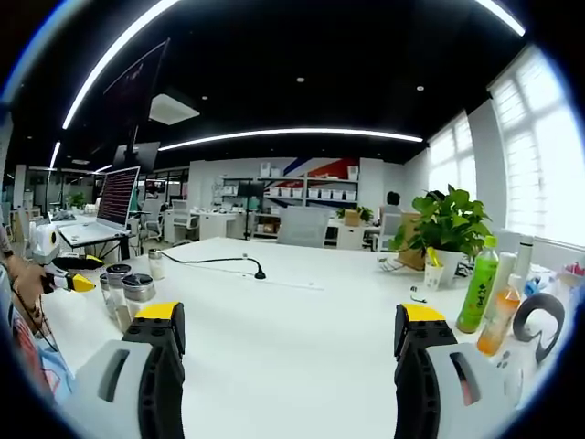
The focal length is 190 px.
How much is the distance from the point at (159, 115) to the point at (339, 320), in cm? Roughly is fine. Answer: 370cm
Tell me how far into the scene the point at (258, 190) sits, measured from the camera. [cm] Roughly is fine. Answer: 391cm
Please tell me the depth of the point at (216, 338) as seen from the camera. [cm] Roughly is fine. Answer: 27cm
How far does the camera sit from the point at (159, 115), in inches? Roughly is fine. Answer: 94in
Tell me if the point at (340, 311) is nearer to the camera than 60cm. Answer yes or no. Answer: Yes
